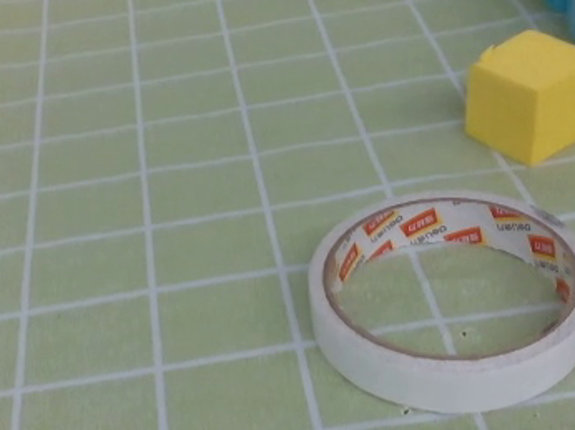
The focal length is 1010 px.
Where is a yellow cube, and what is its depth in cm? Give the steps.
Location: (532, 85)
Endpoints: (509, 155), (554, 39)
Size in pixels = √((554 - 509)² + (155 - 39)²) = 124 px
Real size ≈ 5.0 cm
Distance = focal length · real size / size in pixels = 1010 · 5.0 / 124 = 40.7 cm
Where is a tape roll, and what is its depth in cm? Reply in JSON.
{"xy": [441, 384], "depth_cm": 32.0}
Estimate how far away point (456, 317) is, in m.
0.359
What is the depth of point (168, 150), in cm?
47.2
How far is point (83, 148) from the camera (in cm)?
48.3
